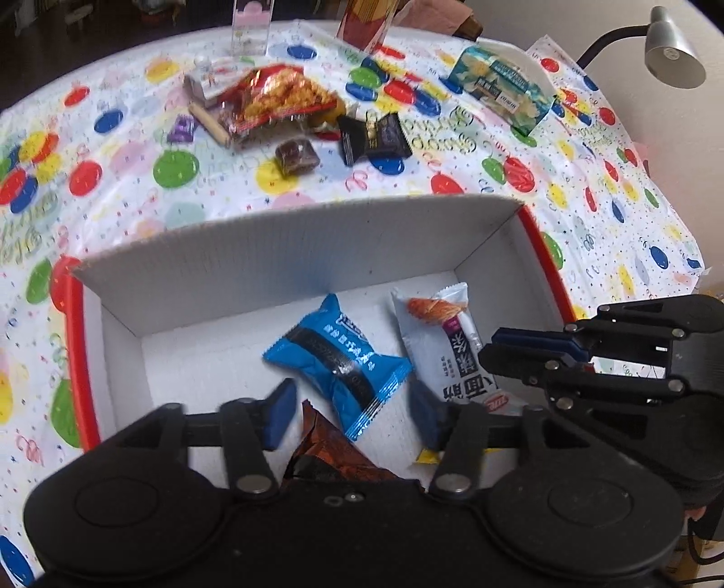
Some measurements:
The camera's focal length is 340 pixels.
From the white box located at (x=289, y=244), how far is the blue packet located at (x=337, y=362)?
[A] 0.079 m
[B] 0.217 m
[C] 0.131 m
A
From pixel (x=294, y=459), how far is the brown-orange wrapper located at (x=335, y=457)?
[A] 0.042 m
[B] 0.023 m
B
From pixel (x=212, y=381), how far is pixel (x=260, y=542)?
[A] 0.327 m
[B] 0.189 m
B
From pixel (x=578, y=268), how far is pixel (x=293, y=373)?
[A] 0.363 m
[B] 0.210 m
A
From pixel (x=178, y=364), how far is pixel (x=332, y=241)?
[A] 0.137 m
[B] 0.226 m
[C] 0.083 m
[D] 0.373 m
A
